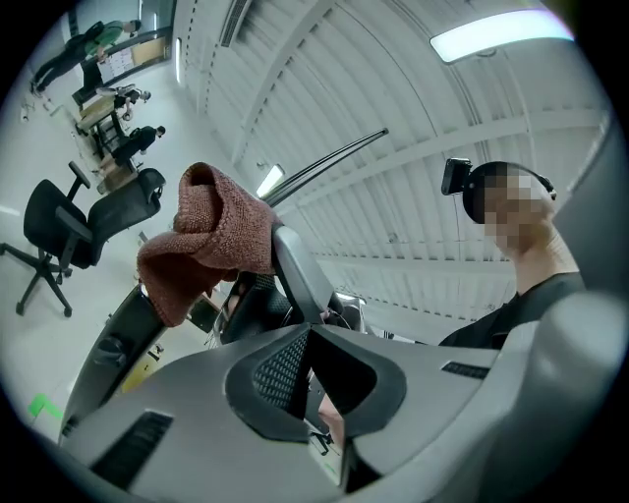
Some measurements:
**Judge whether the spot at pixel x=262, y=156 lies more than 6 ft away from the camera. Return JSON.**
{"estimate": true}

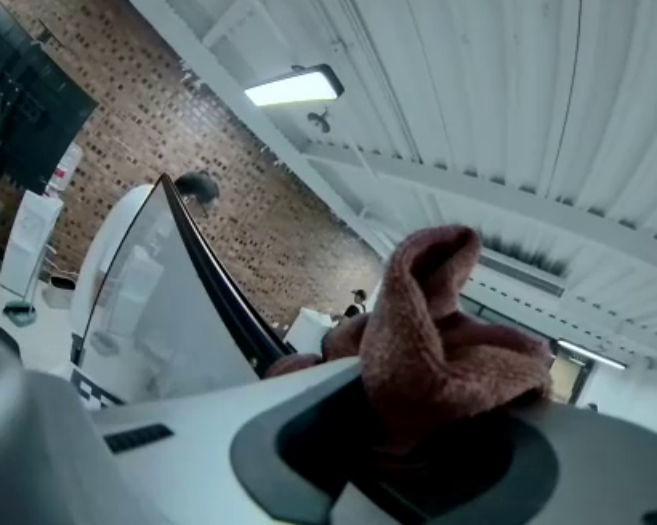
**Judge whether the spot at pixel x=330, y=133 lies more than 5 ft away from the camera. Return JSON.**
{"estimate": true}

